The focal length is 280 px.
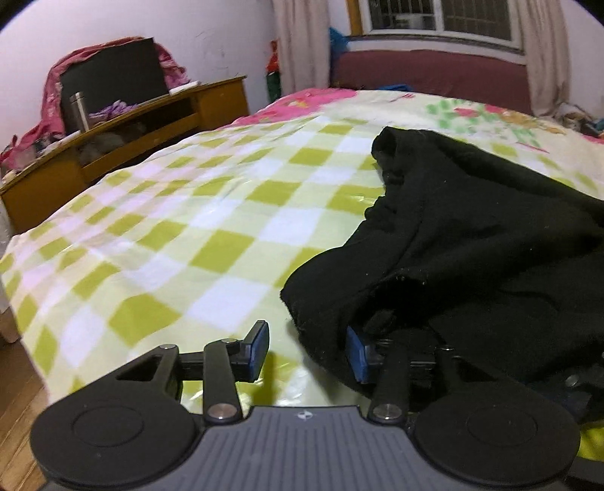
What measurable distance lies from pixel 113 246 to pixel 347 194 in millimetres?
291

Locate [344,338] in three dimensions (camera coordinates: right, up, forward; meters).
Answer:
(0.020, -0.038, 0.138)

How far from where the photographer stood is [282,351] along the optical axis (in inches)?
6.40

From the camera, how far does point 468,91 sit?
1515 mm

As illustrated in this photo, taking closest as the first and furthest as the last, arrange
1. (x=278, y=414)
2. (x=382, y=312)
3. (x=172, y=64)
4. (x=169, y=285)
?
1. (x=278, y=414)
2. (x=382, y=312)
3. (x=169, y=285)
4. (x=172, y=64)

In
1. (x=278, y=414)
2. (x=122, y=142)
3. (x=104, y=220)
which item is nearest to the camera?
(x=278, y=414)

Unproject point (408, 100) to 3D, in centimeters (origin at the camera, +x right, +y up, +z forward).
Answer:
(37.2, 58.2, 85.0)

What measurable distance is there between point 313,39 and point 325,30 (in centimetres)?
13.7

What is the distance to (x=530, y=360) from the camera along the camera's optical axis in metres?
0.117

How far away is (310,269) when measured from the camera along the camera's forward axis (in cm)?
17.4

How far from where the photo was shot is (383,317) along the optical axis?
15.2 cm

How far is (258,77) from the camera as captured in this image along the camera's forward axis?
6.594ft

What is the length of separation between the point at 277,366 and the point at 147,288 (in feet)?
0.480

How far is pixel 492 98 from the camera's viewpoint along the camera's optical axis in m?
1.445

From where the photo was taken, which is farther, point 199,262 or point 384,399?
point 199,262

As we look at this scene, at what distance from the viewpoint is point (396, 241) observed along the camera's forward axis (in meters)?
0.191

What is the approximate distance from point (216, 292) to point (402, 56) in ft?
7.469

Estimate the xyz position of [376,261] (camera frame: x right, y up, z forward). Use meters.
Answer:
(0.045, 0.001, 0.176)

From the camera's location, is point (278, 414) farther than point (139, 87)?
No

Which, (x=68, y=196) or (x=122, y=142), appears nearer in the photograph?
(x=68, y=196)

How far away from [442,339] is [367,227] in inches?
4.13

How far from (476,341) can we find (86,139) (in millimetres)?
1225

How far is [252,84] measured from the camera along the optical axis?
6.508ft
